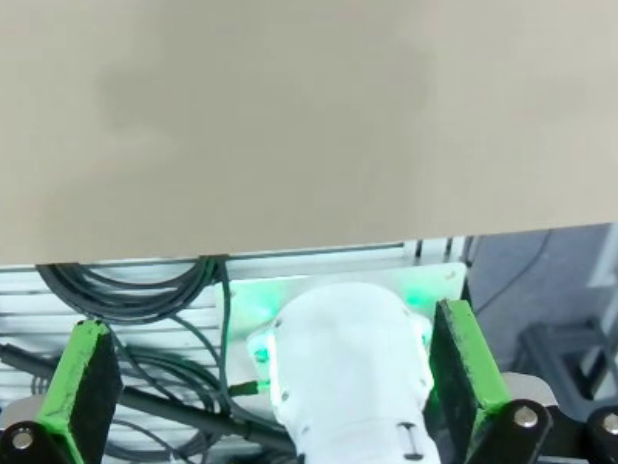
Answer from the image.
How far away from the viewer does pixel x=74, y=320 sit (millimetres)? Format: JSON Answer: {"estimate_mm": 534}
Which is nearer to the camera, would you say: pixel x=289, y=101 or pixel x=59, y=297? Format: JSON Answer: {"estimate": "pixel x=289, y=101"}
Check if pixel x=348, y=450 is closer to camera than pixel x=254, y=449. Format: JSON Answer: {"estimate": true}
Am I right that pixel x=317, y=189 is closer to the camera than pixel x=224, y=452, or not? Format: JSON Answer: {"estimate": true}
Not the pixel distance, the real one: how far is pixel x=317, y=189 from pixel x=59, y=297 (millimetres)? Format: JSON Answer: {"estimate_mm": 324}
